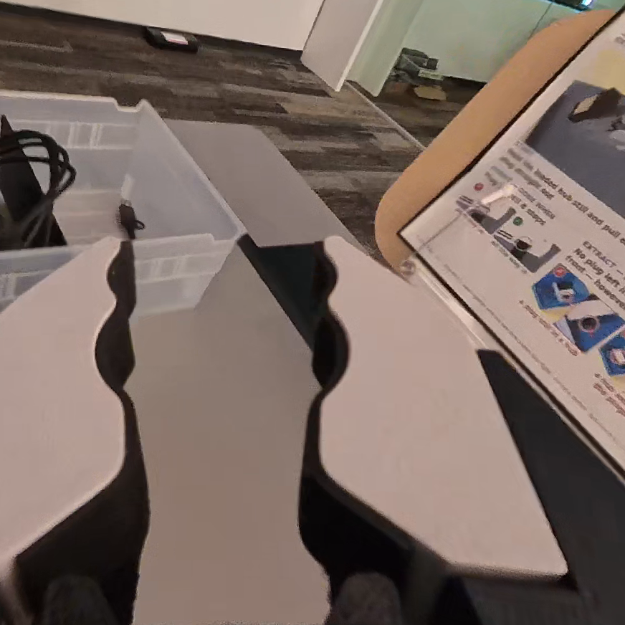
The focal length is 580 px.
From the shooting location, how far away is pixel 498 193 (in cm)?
44.4

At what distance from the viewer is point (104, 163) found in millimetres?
571

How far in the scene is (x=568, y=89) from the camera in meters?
0.431

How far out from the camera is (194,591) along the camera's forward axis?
36.0 cm

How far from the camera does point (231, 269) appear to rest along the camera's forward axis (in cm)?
59.8

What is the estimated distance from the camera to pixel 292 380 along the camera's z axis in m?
0.524

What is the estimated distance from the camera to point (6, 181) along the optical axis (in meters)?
0.487

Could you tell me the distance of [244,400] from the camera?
0.482 m

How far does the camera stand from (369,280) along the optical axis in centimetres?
11.3
